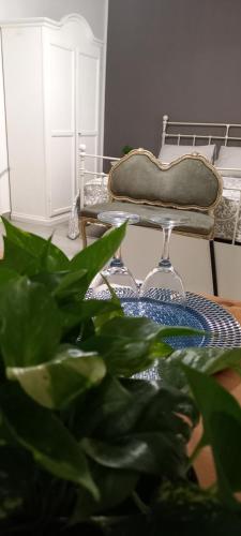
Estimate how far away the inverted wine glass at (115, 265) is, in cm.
100.8
